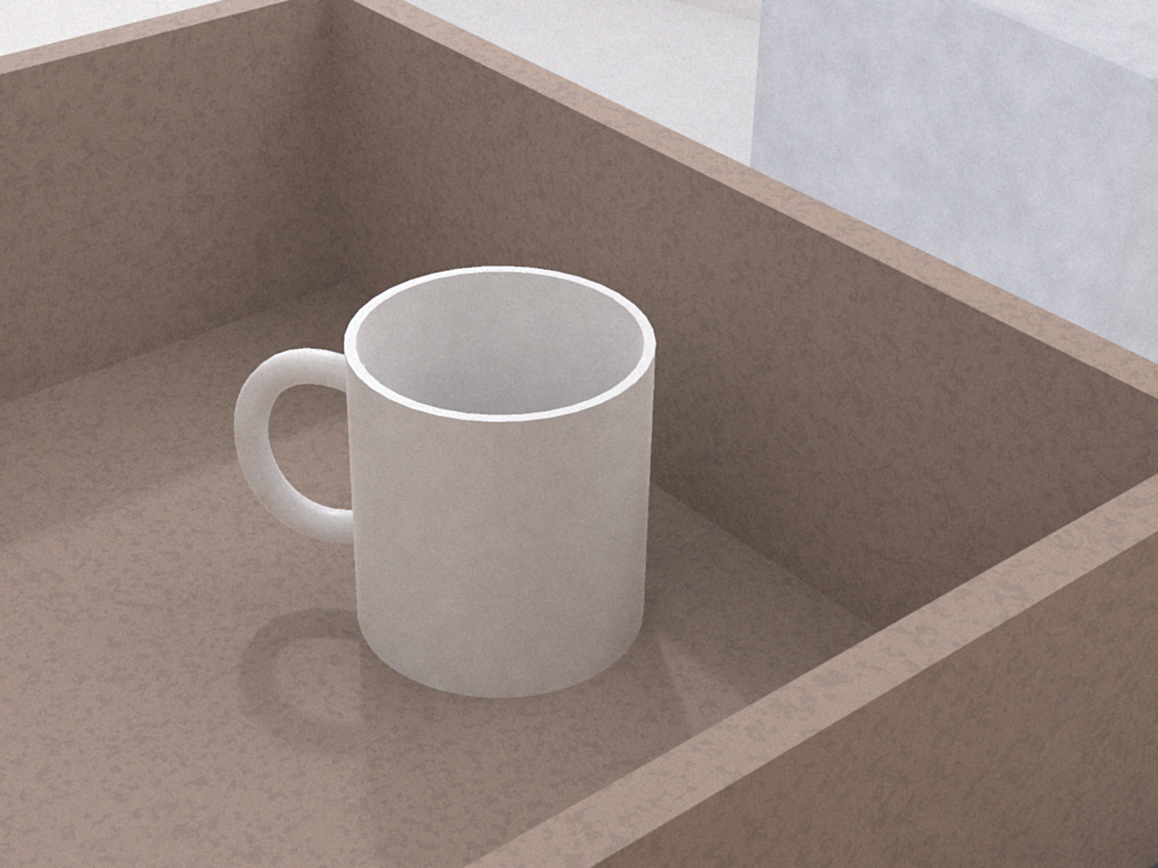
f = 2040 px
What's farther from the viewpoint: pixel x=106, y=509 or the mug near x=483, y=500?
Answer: Pixel x=106, y=509
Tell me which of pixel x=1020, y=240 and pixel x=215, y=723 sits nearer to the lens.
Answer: Pixel x=215, y=723
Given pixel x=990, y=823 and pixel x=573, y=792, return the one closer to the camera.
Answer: Pixel x=990, y=823
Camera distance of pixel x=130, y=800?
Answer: Roughly 536 mm
